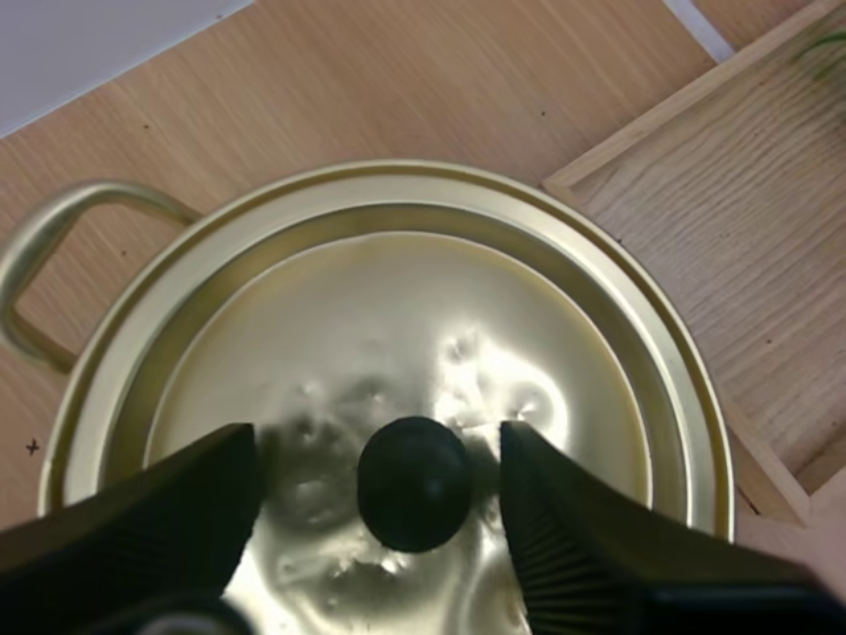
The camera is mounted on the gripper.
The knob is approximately 1.0 in in width.
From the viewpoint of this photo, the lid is 5.5 in away.
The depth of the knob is 4.3 in.
